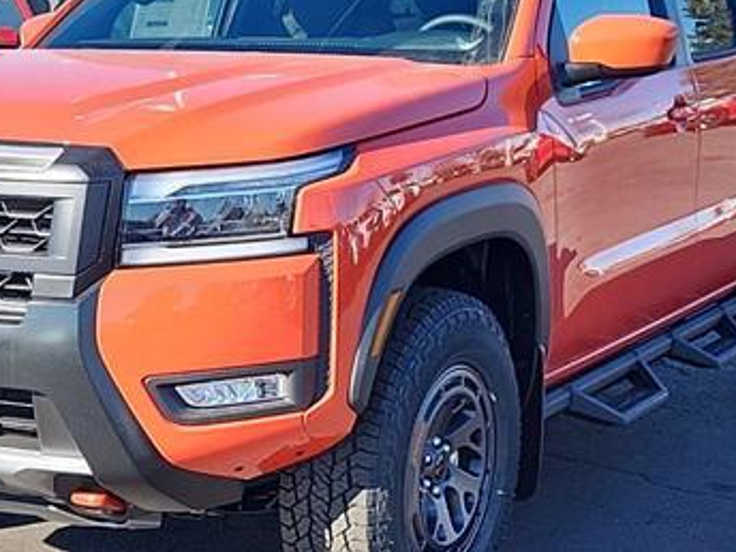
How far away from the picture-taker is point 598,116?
4.43 meters

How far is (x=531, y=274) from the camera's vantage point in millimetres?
4101

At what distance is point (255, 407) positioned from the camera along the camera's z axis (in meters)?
3.22

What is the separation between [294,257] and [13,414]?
718 millimetres

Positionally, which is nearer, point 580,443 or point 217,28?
point 217,28

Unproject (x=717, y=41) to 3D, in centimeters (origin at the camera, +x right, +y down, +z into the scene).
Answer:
(130, -87, 550)

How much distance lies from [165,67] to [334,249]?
42.0 inches

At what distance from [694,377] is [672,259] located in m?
1.67

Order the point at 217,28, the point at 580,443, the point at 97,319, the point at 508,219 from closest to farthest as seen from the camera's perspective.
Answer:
the point at 97,319 < the point at 508,219 < the point at 217,28 < the point at 580,443

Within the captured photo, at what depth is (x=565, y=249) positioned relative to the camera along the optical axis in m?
4.27

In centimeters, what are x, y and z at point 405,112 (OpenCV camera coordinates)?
(9, -40, 360)

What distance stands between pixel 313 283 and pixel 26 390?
0.66m

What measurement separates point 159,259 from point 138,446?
0.40 m

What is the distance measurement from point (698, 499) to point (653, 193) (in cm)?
103

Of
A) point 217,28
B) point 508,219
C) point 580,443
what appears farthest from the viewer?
point 580,443

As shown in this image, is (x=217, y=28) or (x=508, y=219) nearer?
(x=508, y=219)

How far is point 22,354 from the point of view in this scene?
3.15 m

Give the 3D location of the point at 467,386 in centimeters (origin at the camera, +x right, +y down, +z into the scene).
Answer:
(26, 29, 385)

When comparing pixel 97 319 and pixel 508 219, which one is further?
pixel 508 219

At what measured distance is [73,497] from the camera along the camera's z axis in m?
3.32

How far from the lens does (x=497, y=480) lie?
4.02 m

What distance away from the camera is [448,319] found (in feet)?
12.1

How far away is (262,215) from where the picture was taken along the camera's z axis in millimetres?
3237
